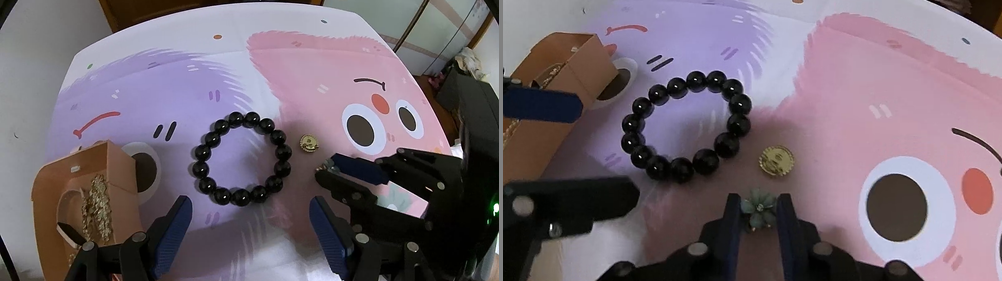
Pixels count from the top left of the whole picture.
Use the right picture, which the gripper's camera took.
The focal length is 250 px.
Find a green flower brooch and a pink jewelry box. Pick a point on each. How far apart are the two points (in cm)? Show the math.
Green flower brooch: pixel (757, 212), depth ≈ 12.5 cm
Pink jewelry box: pixel (553, 83), depth ≈ 14.3 cm
Offset across the image ≈ 17.9 cm
Depth offset = 14.3 − 12.5 = 1.8 cm
Distance = √(offset across the image² + depth offset²) = √(17.9² + 1.8²) = 18.0 cm
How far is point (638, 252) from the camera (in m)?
0.120
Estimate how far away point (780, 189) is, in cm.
13.5
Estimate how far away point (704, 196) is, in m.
0.137
